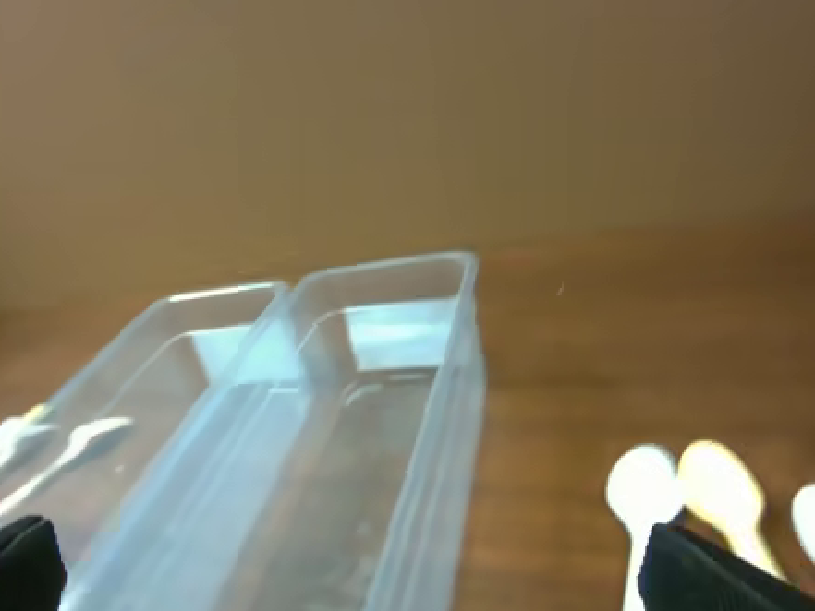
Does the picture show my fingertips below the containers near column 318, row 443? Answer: yes
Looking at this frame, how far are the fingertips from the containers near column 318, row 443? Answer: approx. 0.335 m
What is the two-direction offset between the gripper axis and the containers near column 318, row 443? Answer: left 0.025 m, down 0.179 m
